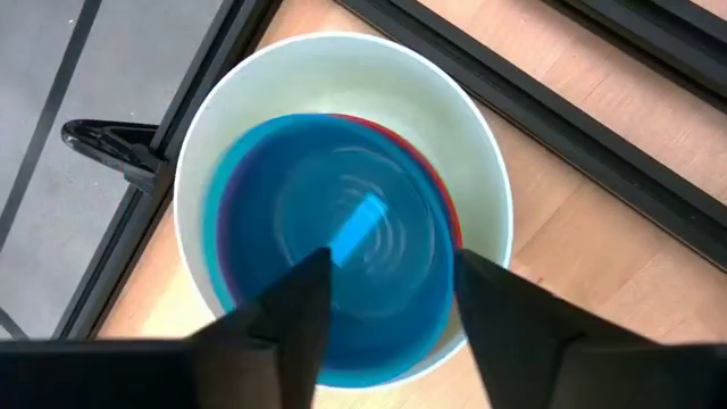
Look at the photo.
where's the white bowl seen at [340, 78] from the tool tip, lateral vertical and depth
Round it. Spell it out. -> two centimetres to the left / five centimetres up / eleven centimetres forward
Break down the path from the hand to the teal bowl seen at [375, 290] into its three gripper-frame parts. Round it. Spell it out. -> zero centimetres to the left / five centimetres down / seven centimetres forward
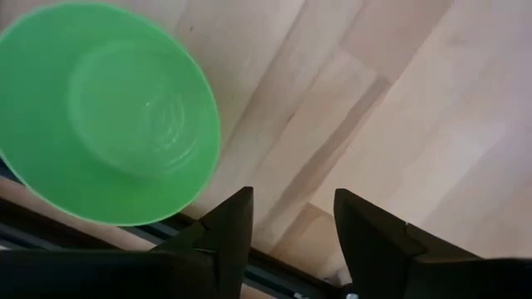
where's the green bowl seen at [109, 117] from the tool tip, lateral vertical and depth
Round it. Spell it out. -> twelve centimetres to the left / two centimetres up / eight centimetres forward
